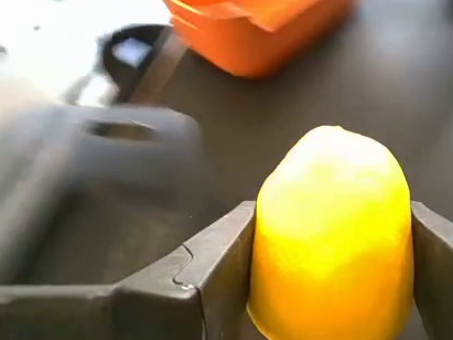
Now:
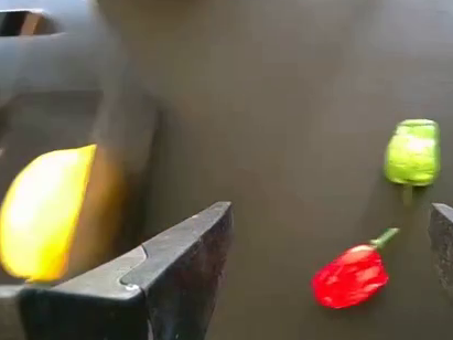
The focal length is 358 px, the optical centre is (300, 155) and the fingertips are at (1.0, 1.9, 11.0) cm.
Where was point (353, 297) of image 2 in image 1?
out of view
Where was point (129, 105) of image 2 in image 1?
[195, 205]
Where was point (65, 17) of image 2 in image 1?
[166, 133]
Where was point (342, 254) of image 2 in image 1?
out of view
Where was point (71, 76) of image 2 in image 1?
[153, 175]
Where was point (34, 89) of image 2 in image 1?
[123, 181]
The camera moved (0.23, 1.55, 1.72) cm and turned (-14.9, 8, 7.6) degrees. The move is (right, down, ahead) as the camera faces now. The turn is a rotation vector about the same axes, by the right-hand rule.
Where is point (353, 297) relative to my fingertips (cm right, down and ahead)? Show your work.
In image 1: out of view, so can't triangulate
Estimated depth ≈ 17.6 cm
Right of the camera = (x - centre x) * depth / focal length = (353 - 300) * 17.6 / 358 = 2.6 cm
Down from the camera = (y - centre y) * depth / focal length = (297 - 155) * 17.6 / 358 = 7.0 cm
From the fingertips = (right, down, depth) - fingertips = (2.6, 7.0, 17.6) - (1.0, 1.9, 11.0) = (1.6, 5.1, 6.6) cm
Would the fingertips close on that exact spot? no
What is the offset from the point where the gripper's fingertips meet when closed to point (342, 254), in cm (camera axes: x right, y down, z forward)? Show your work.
In image 1: out of view, so can't triangulate
Estimated depth ≈ 19.0 cm
Right of the camera = (x - centre x) * depth / focal length = (342 - 300) * 19.0 / 358 = 2.2 cm
Down from the camera = (y - centre y) * depth / focal length = (254 - 155) * 19.0 / 358 = 5.3 cm
From the fingertips = (right, down, depth) - fingertips = (2.2, 5.3, 19.0) - (1.0, 1.9, 11.0) = (1.2, 3.4, 8.0) cm
Would the fingertips close on that exact spot? no
